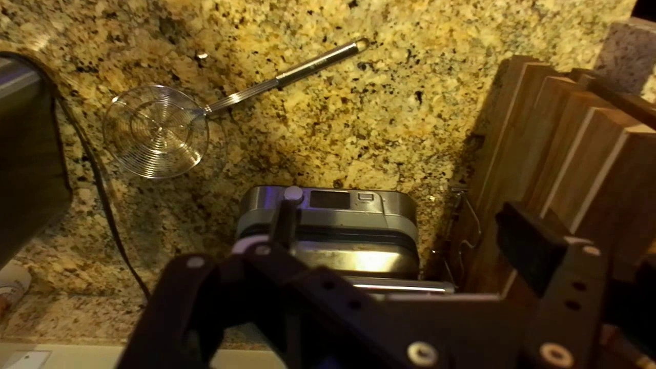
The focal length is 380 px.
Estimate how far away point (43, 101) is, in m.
0.536
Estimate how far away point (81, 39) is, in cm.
51.5
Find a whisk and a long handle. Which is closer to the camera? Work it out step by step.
Whisk: at (156, 129), depth ≈ 58.8 cm
Long handle: at (347, 50), depth ≈ 50.7 cm
Depths: 50.7 < 58.8
Answer: long handle
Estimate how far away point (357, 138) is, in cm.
59.7
